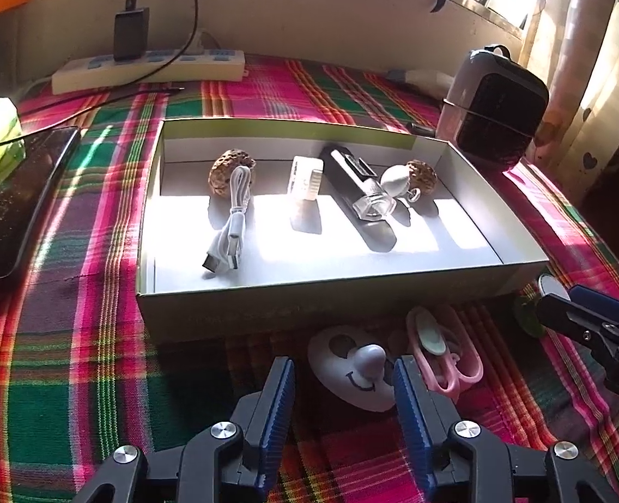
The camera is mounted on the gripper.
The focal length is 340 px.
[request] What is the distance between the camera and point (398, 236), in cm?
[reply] About 21.9 cm.
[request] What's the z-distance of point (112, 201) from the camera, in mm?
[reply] The camera is 191 mm from point (112, 201).
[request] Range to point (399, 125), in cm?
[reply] Depth: 38.0 cm.
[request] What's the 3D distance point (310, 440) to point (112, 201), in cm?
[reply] They're about 18.4 cm apart.
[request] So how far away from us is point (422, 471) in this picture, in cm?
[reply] The camera is 6.5 cm from point (422, 471).
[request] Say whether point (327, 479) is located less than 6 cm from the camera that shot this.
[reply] no
